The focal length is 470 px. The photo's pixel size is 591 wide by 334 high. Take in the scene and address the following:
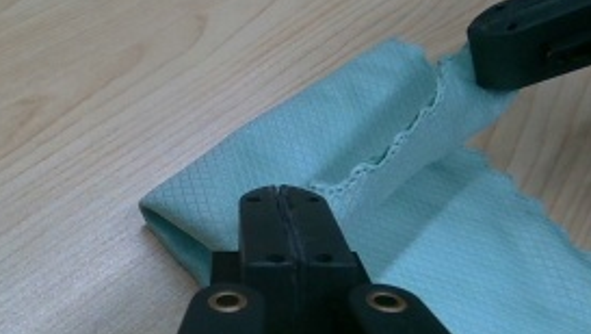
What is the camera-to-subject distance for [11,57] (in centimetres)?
17.1

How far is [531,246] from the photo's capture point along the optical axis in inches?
7.27

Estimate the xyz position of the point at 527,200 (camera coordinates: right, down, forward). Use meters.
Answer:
(0.090, 0.014, 0.198)

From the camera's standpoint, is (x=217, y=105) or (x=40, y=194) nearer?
(x=40, y=194)

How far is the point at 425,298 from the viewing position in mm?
163

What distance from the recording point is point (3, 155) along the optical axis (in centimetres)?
14.8

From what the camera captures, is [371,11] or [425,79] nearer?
[425,79]

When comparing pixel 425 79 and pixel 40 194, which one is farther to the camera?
pixel 425 79

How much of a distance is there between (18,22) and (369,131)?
14.6 centimetres

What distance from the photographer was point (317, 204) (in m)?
0.101

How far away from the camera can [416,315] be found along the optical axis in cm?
6.9

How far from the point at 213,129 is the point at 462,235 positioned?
10.0cm

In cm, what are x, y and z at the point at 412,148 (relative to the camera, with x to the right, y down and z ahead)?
(3.5, -0.5, 14.9)

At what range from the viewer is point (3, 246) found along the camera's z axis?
0.132m

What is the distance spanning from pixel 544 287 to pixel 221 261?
0.451 feet

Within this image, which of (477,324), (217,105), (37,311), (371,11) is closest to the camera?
(37,311)

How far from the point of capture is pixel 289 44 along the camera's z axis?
0.706 ft

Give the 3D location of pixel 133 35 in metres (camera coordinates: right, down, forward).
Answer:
(-0.068, -0.055, 0.194)

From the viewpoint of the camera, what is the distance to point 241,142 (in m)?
0.147

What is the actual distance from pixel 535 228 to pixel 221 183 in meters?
0.127

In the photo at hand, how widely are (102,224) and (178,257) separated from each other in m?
0.027

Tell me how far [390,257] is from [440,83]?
6.0 cm

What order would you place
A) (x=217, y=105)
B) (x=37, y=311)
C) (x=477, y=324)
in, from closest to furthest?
(x=37, y=311), (x=477, y=324), (x=217, y=105)
